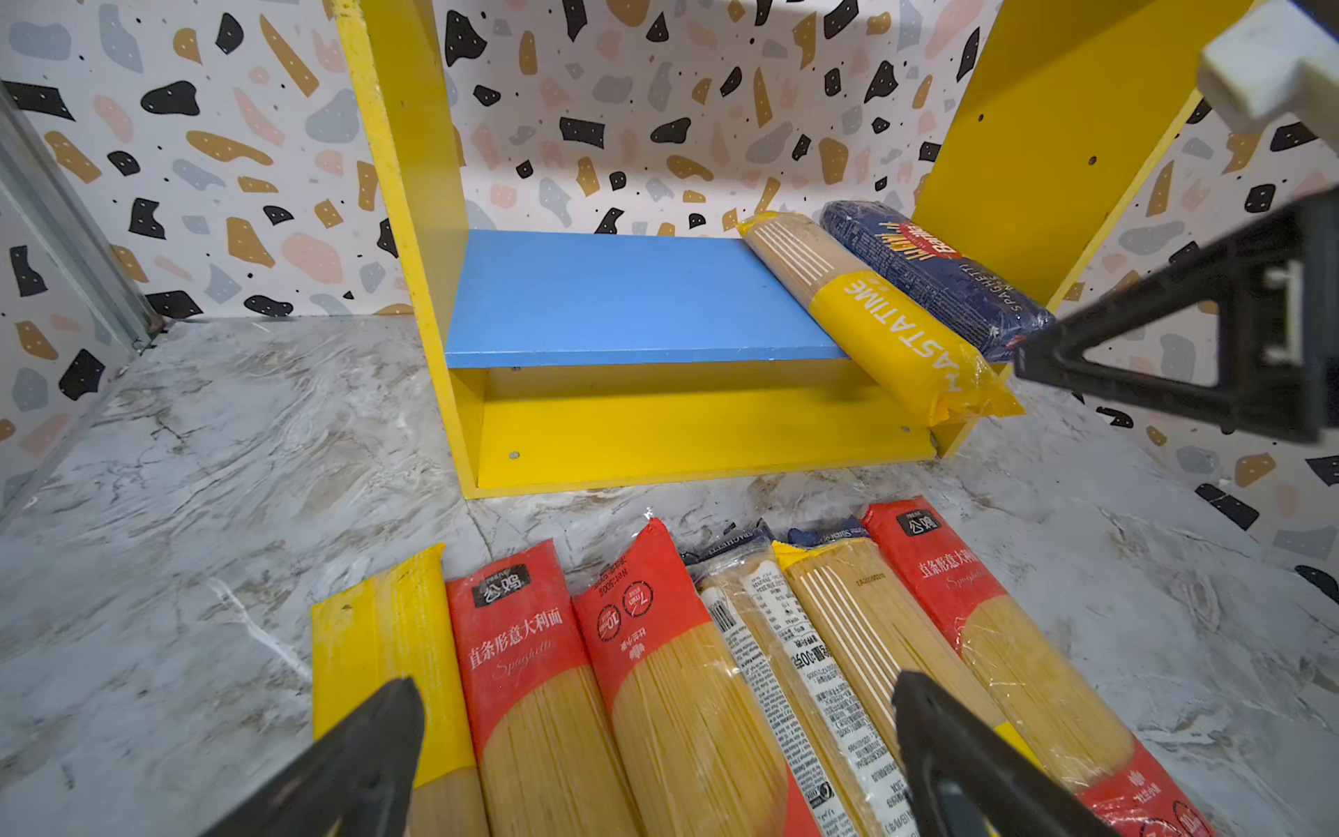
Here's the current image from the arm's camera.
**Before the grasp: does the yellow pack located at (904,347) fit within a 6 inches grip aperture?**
Yep.

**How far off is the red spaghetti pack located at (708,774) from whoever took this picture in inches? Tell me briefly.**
9.1 inches, roughly.

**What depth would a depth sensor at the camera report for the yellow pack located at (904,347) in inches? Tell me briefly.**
Somewhere near 13.2 inches.

